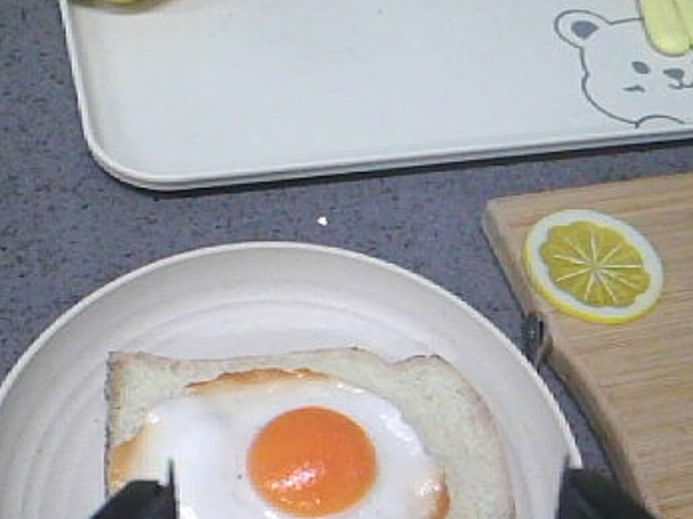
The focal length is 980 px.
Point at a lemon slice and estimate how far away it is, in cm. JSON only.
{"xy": [592, 264], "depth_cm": 39.8}
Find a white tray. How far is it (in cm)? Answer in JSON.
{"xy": [374, 18], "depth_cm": 50.7}
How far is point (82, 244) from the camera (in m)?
0.393
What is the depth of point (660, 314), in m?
0.393
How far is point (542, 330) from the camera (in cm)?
37.8
